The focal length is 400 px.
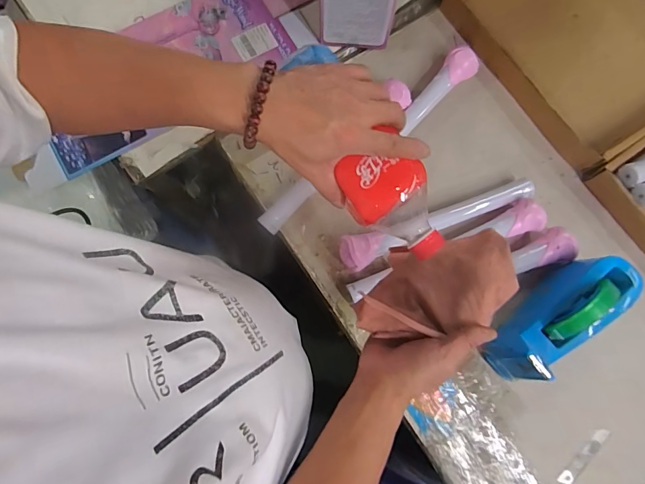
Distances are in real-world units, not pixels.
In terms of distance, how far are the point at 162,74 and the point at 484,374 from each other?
549 millimetres

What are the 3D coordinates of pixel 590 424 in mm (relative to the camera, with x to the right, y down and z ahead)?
(381, 258, 575)

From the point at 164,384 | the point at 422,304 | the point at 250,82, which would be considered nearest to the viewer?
the point at 164,384

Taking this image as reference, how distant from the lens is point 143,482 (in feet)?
0.666

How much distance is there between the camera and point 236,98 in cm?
29.4

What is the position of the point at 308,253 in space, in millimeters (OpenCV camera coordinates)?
(-21, 16, 608)

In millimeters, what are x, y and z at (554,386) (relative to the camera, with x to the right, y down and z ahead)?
(332, 206, 578)

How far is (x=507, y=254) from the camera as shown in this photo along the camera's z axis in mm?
398

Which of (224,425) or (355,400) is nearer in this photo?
(224,425)

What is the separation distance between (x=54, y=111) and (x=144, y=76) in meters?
0.074

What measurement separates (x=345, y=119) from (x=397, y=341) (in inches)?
8.12

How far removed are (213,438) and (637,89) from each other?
33.83 inches

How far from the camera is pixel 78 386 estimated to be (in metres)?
0.201

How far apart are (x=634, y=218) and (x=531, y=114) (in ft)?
0.736

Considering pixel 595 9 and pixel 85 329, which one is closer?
pixel 85 329

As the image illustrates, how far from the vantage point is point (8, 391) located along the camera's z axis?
17.4 centimetres

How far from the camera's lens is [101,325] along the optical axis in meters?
0.231

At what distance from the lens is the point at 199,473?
0.229 meters

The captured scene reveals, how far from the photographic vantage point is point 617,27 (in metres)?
0.703

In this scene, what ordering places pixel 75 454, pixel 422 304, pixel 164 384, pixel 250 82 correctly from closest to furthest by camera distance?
pixel 75 454, pixel 164 384, pixel 250 82, pixel 422 304

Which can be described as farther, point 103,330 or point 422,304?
point 422,304

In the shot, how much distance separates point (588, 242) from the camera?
2.044ft

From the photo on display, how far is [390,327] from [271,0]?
604 millimetres
